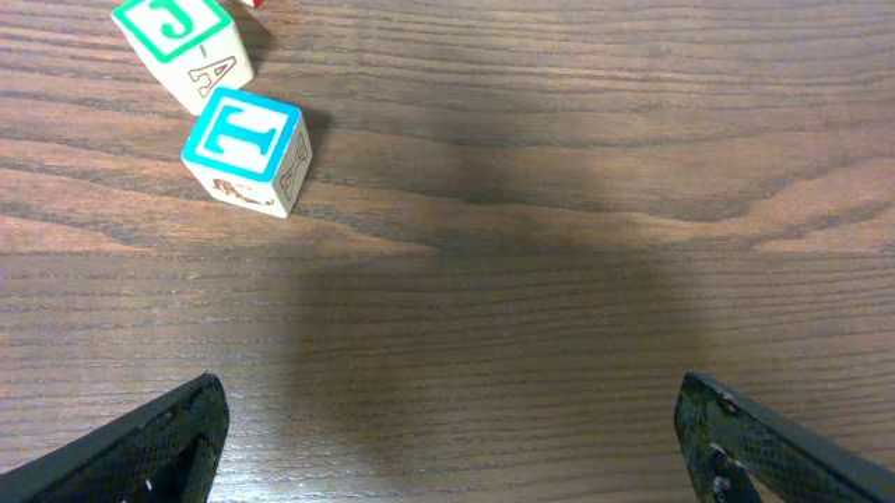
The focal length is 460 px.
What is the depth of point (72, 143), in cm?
17.3
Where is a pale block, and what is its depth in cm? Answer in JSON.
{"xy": [246, 148], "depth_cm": 14.9}
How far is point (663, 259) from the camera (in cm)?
18.8
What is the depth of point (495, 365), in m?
0.17
